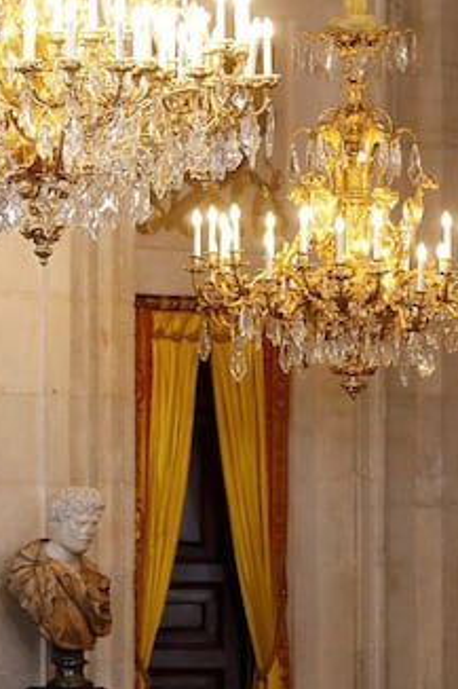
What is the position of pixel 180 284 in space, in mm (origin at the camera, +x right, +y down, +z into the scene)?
(-216, -267, 15806)

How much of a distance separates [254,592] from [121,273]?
1.77 metres

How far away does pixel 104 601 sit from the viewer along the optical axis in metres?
13.9

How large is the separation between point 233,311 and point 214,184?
83.3 inches

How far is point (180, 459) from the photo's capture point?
15615mm

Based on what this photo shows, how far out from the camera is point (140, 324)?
1548 centimetres

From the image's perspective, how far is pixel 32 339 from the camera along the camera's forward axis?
563 inches

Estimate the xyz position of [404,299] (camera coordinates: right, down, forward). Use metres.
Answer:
(0.67, -0.17, 13.62)

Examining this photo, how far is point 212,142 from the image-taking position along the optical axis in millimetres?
11160

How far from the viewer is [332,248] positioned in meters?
13.7

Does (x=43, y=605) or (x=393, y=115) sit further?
(x=393, y=115)

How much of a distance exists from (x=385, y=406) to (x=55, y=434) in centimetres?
251

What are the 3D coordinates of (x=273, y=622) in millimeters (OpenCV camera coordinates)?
(199, 1249, 16002)

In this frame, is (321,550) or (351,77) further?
(321,550)

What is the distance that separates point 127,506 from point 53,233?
3918 mm

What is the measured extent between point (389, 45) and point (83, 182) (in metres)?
5.02

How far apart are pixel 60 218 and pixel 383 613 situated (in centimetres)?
518

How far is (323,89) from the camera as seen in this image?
16.3 meters

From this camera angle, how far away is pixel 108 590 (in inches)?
559

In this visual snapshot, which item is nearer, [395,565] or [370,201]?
[370,201]

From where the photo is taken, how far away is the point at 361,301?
44.3ft
